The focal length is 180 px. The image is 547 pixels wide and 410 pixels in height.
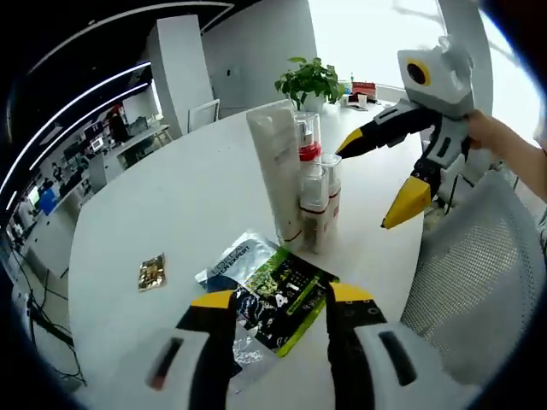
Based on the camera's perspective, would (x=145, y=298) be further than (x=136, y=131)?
No

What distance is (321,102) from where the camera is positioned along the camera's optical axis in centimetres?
87.6

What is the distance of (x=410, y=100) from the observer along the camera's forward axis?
0.455 feet

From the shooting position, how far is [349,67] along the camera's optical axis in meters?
1.652

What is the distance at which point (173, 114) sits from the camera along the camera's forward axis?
2.146 m

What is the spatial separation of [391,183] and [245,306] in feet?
1.172

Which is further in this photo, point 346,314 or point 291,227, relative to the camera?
point 291,227

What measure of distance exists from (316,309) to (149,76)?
600.6 cm

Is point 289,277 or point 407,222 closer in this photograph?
point 289,277

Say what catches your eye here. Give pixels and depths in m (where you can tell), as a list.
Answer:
- tabletop (171, 205): 0.378 m
- clear foil packet (224, 266)
- white mesh chair (479, 265)
- potted green plant (309, 83): 0.755 m
- small gold packet (152, 272): 0.237 m

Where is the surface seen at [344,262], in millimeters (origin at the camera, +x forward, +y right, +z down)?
(219, 90, 77)

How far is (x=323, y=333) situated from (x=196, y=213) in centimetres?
31.0

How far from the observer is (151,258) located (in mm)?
260

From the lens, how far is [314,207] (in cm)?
18.1

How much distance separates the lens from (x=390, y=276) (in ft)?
0.613

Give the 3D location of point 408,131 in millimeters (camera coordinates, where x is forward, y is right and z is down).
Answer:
(156, 153, -86)

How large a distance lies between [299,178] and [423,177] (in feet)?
0.381

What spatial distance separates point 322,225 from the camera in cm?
19.7
